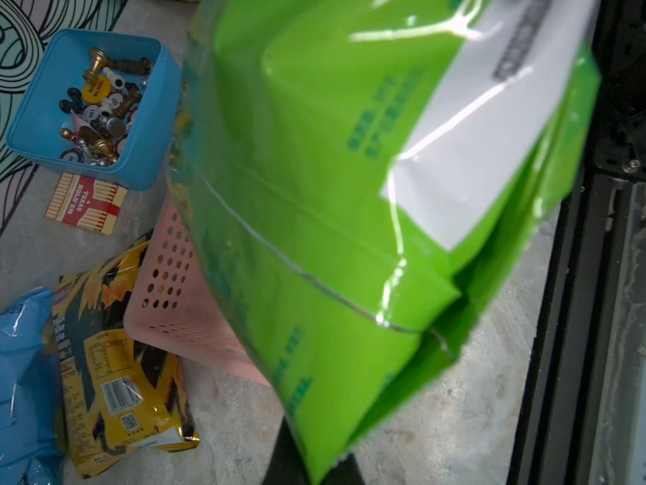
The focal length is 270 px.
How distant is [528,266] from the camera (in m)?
0.320

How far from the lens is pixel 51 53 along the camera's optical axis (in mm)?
382

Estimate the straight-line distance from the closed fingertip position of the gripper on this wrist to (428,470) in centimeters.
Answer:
27.9

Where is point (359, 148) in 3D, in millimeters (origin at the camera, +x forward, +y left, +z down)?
(52, -7, -16)

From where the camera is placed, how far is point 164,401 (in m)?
0.252

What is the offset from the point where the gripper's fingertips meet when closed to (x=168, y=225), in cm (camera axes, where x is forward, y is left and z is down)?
(18.4, 15.8, -6.8)

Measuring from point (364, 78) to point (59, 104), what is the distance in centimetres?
55.7

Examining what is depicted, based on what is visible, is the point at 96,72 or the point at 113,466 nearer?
the point at 113,466

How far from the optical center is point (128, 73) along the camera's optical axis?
1.357ft

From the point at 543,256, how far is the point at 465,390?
168mm

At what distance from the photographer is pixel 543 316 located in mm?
308

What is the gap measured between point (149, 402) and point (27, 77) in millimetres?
487

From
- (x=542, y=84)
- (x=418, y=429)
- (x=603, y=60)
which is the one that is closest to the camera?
(x=542, y=84)

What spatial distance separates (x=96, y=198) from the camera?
0.357m

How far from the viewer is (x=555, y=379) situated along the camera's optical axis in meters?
0.293

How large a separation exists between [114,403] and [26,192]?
362 mm

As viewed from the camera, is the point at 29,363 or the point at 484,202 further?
the point at 29,363

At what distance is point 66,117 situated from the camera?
40.5 cm

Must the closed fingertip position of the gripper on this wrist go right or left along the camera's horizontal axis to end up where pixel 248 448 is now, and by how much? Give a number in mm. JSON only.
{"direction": "left", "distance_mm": 79}

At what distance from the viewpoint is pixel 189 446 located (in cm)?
25.0

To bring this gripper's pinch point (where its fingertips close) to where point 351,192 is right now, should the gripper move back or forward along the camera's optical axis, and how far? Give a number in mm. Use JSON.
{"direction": "back", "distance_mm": 41}

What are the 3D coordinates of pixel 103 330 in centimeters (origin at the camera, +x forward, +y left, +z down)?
(24.4, 20.5, 7.7)

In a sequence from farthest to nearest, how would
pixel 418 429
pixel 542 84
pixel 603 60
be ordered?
pixel 603 60
pixel 418 429
pixel 542 84

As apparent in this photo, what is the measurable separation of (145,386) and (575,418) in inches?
16.78

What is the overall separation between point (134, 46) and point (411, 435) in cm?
59.1

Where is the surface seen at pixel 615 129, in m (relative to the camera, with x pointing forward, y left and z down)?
(0.334, -0.341, -0.123)

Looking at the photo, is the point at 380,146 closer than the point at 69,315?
Yes
